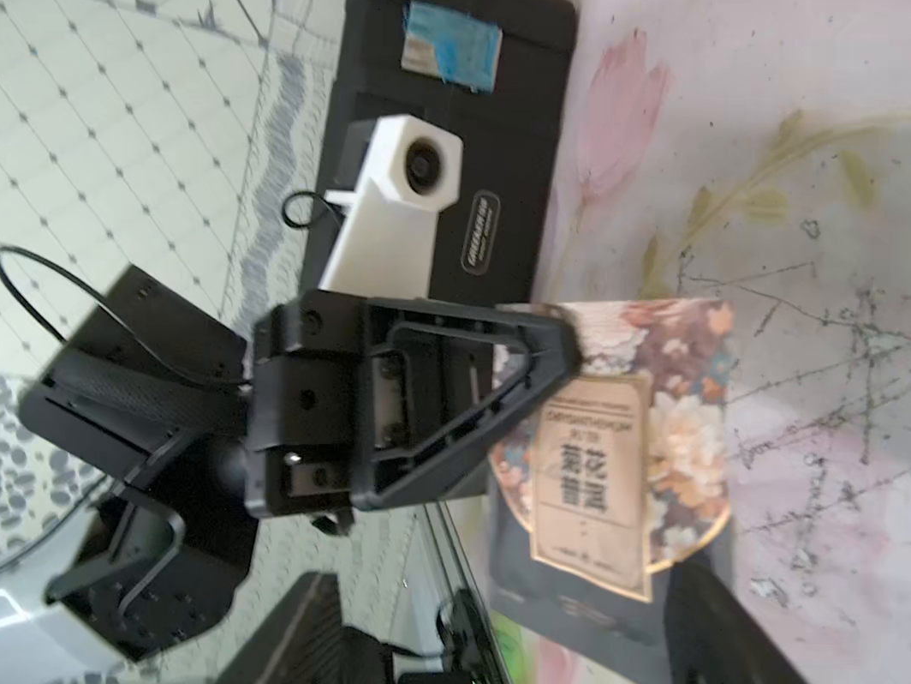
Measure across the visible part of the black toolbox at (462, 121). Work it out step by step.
True span: about 17.8 cm
Edges: (330, 99), (558, 137)
Span in pixels = sqrt((558 - 330)^2 + (137 - 99)^2) = 231 px
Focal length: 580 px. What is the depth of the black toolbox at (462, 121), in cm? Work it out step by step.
Depth = focal length * true span / span in pixels = 580 * 17.8 / 231 = 44.7 cm
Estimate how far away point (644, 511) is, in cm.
14.3
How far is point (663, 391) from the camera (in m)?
0.144
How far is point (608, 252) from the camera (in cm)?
36.9
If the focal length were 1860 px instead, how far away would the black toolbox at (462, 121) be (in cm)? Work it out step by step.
Depth = focal length * true span / span in pixels = 1860 * 17.8 / 231 = 143.3 cm
